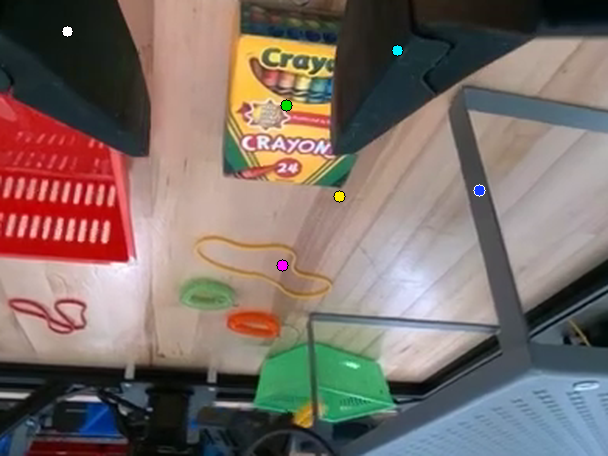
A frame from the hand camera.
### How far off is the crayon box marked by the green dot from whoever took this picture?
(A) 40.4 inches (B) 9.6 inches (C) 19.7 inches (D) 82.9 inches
B

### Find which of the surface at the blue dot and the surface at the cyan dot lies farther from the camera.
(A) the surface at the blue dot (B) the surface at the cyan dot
A

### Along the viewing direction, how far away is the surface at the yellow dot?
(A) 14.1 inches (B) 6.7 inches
A

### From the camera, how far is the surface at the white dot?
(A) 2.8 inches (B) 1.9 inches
A

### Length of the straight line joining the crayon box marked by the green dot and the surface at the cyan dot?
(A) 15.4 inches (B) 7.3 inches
B

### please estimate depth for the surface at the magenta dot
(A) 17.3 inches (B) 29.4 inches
A

